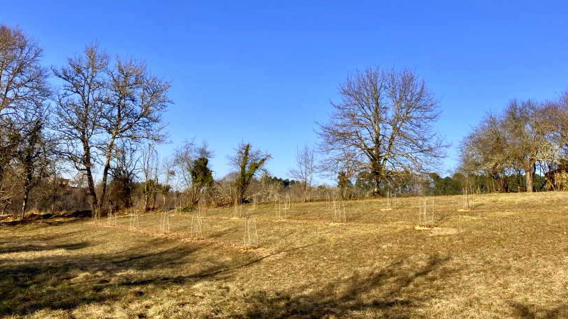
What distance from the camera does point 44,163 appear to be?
873 inches

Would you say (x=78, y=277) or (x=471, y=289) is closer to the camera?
(x=471, y=289)

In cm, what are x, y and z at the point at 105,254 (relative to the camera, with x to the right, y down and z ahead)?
(-547, 292, 1180)

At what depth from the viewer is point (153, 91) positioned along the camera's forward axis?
27664 mm

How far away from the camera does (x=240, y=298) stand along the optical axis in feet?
20.4

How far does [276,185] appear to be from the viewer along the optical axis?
3453cm

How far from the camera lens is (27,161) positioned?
21.2m

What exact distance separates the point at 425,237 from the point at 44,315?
8799 mm

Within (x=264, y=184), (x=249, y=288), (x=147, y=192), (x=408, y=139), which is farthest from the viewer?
(x=264, y=184)

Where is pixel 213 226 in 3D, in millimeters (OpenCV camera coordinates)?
(-3047, 2918, 16443)

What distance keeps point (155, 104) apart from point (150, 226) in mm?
11738

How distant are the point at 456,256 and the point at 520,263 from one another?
1.31 m

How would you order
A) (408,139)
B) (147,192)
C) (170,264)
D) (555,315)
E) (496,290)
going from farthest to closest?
(147,192)
(408,139)
(170,264)
(496,290)
(555,315)

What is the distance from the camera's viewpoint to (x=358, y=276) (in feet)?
24.8

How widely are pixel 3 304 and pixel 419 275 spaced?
685cm

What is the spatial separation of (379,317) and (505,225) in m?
7.62

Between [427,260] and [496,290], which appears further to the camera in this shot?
[427,260]

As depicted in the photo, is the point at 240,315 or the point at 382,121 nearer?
the point at 240,315

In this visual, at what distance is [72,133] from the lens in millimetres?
25131

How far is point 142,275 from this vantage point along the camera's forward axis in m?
7.93

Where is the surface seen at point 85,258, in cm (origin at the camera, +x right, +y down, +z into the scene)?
(-555, 276, 1078)

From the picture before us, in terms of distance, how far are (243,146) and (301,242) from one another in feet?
68.3

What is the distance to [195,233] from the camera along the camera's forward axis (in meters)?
15.0
